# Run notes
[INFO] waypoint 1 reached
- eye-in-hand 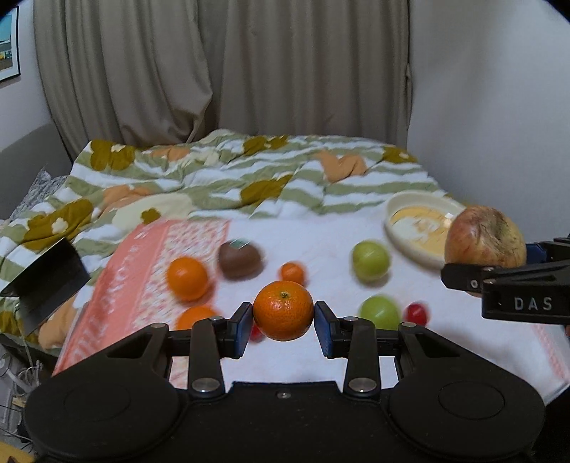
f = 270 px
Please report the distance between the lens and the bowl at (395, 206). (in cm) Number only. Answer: 45
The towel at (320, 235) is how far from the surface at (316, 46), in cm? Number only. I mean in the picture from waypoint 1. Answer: 124
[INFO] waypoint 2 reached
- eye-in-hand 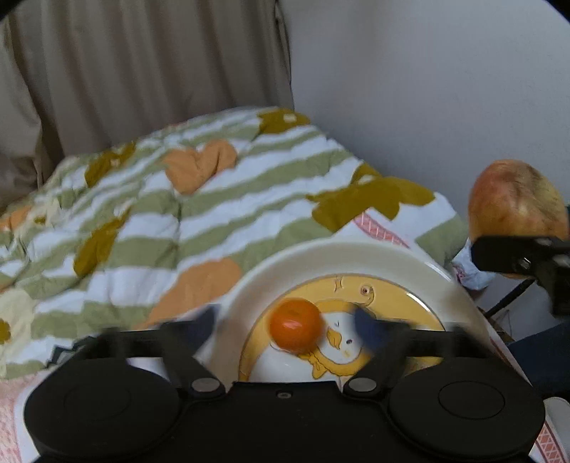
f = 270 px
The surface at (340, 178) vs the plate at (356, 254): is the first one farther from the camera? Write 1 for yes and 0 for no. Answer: 1
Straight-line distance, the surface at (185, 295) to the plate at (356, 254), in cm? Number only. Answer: 28
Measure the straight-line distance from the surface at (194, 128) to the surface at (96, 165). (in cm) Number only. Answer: 40
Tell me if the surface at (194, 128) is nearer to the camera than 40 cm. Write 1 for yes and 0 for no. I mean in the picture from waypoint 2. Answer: 0
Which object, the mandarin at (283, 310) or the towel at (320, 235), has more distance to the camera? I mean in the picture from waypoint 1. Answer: towel
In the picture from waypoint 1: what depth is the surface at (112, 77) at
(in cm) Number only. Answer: 98
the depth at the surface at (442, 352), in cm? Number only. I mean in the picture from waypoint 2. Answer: 8
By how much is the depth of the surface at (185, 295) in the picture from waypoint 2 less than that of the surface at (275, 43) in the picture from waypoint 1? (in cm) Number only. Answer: 70
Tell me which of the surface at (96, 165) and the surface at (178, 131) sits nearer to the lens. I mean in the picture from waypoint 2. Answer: surface at (96, 165)
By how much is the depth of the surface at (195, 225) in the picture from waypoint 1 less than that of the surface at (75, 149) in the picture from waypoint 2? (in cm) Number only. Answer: 40
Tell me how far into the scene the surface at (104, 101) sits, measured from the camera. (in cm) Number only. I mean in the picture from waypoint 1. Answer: 107
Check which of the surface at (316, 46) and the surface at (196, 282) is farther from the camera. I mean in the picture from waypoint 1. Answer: surface at (316, 46)
